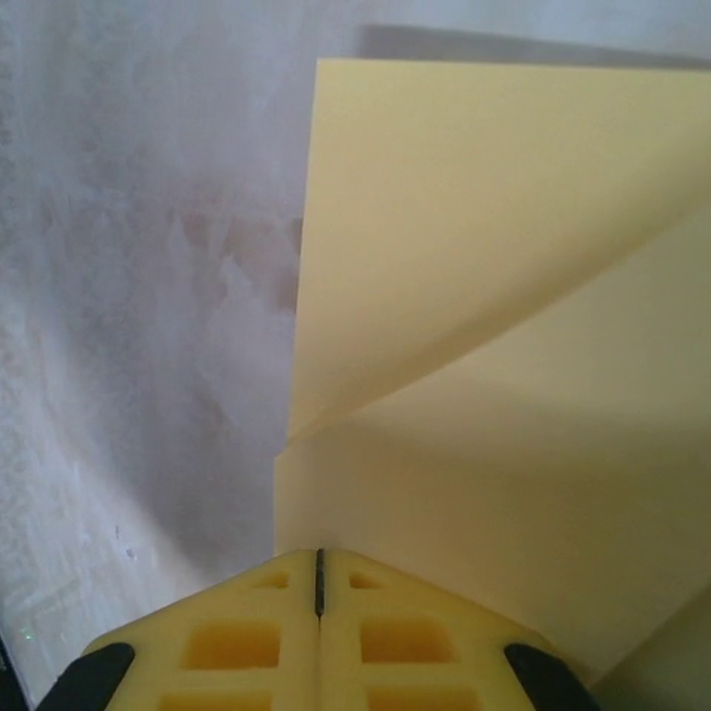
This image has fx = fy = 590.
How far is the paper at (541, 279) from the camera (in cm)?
6.5
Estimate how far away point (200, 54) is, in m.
0.110
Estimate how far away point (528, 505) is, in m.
0.067
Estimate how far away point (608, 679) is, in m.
0.062
